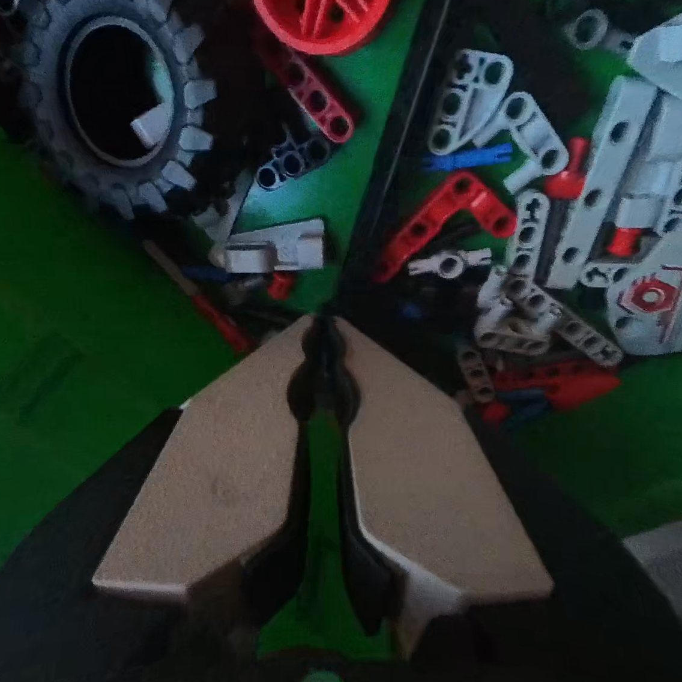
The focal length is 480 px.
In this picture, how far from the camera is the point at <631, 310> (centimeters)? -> 14.6 cm
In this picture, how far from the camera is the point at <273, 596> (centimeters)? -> 7.4 cm
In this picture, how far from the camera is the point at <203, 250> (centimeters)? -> 15.7 cm
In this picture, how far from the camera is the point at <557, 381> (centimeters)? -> 16.7 cm
